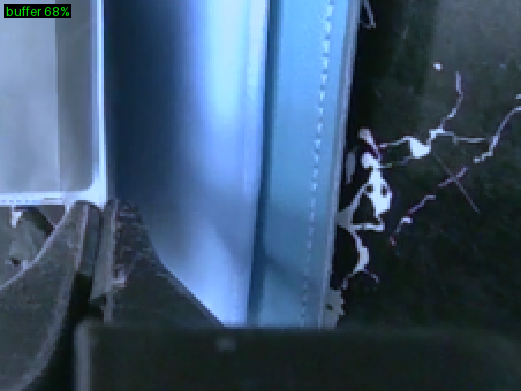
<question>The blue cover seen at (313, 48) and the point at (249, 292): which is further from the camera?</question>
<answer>the point at (249, 292)</answer>
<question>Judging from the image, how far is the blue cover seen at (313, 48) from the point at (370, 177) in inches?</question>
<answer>1.1 in</answer>
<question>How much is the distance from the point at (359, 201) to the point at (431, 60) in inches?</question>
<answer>1.2 in</answer>
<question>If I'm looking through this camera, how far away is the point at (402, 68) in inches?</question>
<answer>5.2 in</answer>
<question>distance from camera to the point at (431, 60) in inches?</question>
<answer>5.1 in</answer>
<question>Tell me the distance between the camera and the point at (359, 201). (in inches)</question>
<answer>5.8 in</answer>
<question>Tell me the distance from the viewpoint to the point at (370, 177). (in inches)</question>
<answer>5.7 in</answer>
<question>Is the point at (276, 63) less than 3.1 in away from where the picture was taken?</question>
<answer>nope</answer>
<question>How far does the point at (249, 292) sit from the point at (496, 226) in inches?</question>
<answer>2.0 in</answer>
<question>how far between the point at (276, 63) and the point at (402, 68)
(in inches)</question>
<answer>0.8 in</answer>
